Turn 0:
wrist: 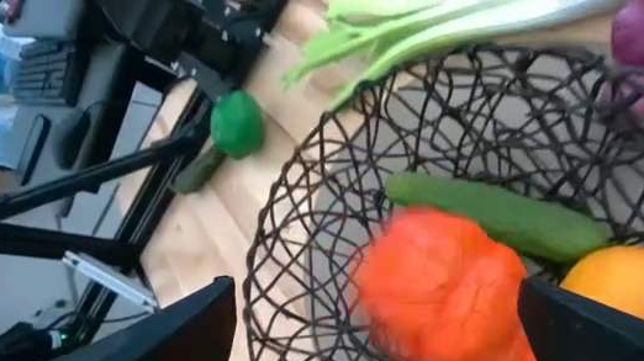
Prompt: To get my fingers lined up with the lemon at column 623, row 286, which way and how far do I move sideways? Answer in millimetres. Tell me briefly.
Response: Probably 136 mm to the right.

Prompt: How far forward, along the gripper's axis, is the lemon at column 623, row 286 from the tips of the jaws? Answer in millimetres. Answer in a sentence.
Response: It's 91 mm.

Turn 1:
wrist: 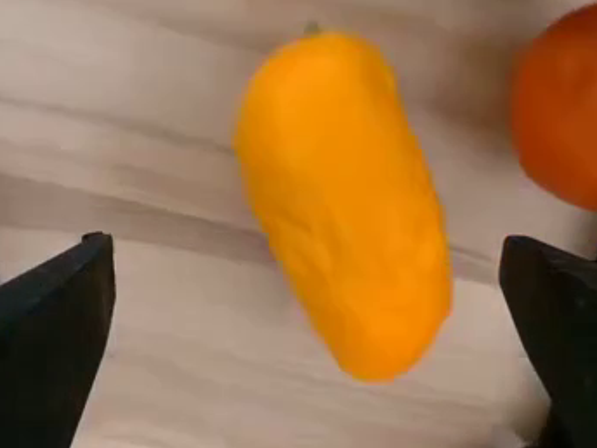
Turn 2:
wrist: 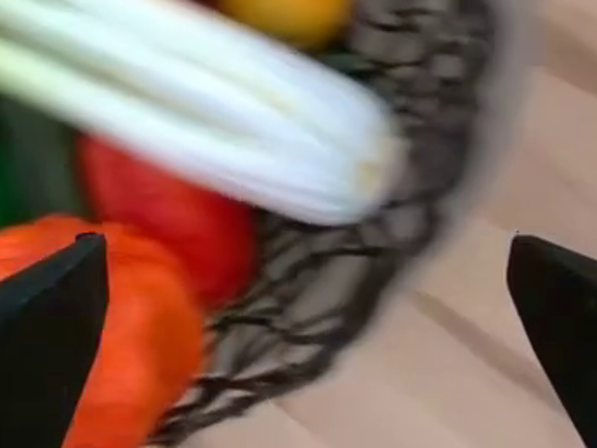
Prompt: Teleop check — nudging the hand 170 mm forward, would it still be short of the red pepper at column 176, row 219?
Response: No.

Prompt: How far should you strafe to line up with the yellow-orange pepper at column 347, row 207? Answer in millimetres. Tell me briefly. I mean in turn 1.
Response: Something like 13 mm to the right.

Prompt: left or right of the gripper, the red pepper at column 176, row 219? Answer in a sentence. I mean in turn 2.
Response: It's left for the red pepper at column 176, row 219.

